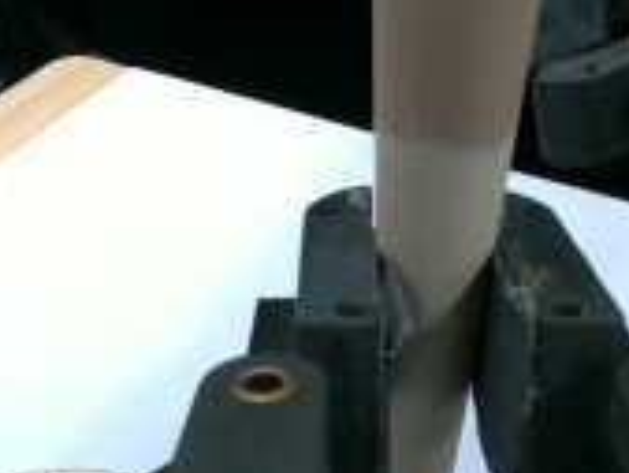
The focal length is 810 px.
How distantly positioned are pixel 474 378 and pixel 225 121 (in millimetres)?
497

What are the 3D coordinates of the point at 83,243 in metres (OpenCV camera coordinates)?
(-0.132, 0.004, 0.472)

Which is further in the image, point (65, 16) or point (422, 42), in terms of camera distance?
point (65, 16)

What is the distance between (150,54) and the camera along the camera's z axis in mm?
1511

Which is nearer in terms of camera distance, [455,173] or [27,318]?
[455,173]

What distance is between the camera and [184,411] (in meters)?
0.384

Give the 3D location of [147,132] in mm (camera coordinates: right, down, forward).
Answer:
(-114, -72, 560)

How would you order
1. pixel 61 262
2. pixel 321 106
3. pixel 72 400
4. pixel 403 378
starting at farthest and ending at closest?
pixel 321 106 → pixel 61 262 → pixel 72 400 → pixel 403 378

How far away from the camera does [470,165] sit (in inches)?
2.83

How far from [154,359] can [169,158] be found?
6.77 inches

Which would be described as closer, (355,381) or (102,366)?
(355,381)

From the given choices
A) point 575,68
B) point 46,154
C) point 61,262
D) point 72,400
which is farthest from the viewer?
point 46,154

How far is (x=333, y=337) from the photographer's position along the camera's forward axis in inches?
2.88

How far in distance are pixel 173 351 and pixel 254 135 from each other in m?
0.195

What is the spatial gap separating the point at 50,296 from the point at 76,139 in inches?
5.84

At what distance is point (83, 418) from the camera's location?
1.249 feet

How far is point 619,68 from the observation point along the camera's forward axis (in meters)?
0.161

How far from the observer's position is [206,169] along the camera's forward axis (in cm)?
52.9

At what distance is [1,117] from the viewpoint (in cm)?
60.0

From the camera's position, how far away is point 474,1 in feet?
0.216

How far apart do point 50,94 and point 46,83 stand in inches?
0.75

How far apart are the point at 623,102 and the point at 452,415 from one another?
0.325ft

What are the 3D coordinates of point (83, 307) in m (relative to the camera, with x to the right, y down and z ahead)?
(-0.121, 0.037, 0.435)
